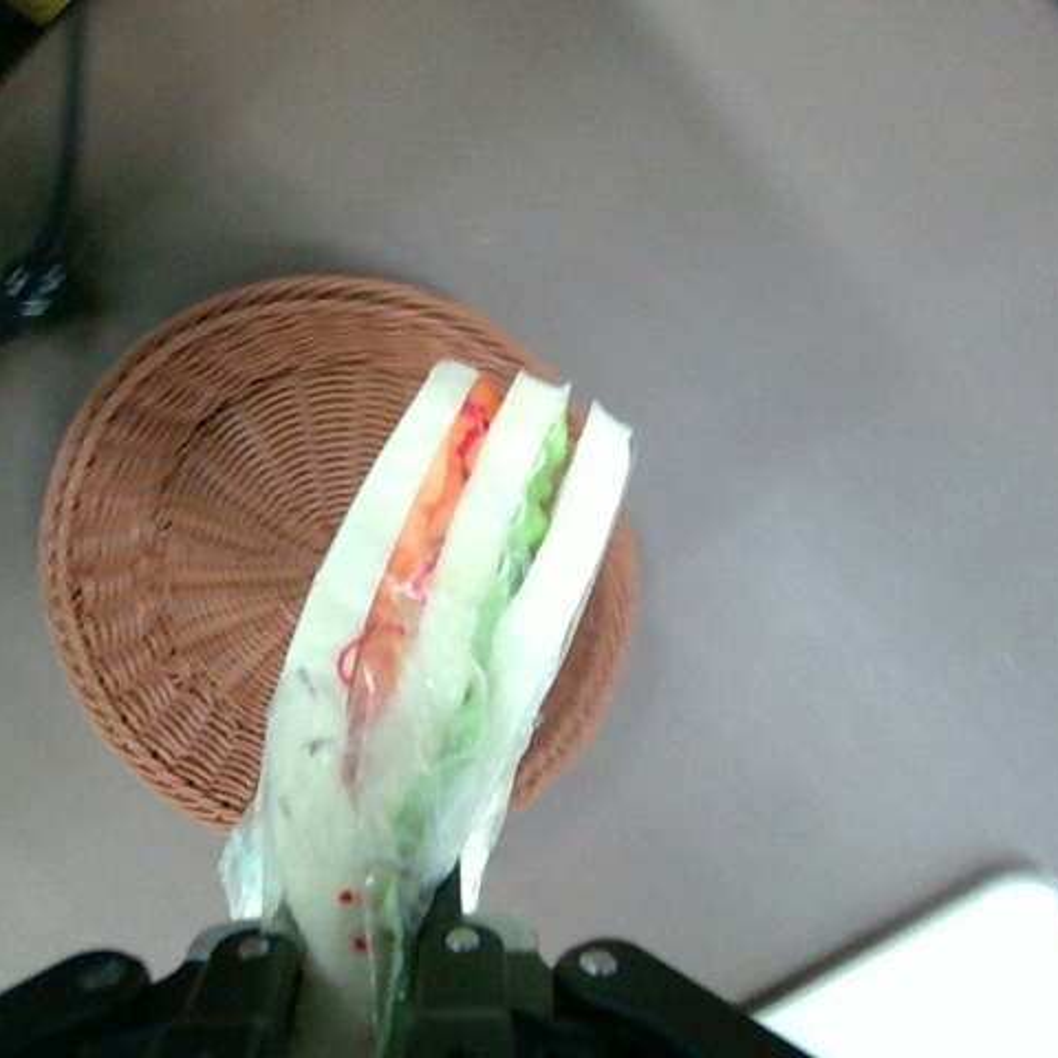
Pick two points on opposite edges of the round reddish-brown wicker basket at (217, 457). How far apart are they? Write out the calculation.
Real size ≈ 26.3 cm
Edge pixels: (90, 712), (391, 285)
Size in pixels = sqrt((391 - 90)^2 + (712 - 285)^2) = 522 px
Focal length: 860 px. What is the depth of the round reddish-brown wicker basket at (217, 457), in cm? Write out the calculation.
Depth = focal length * real size / size in pixels = 860 * 26.3 / 522 = 43.3 cm
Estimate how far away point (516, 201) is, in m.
0.436
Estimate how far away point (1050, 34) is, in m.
0.416
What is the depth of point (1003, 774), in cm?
48.5
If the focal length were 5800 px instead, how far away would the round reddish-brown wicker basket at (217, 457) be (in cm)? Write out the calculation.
Depth = focal length * real size / size in pixels = 5800 * 26.3 / 522 = 292.2 cm
